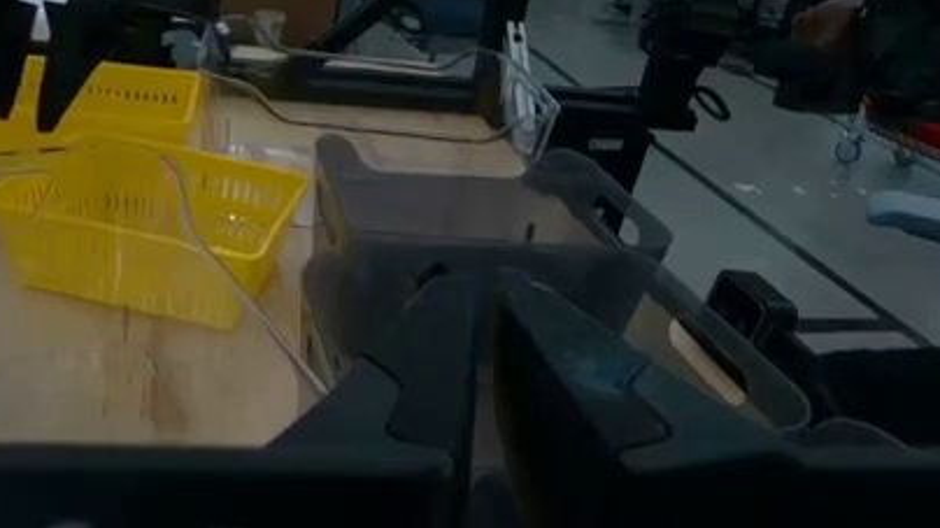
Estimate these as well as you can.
**Question:** What's the fingertip-to-target distance if the target is the yellow basket at (110, 266)?
**Answer:** ~36.0 centimeters

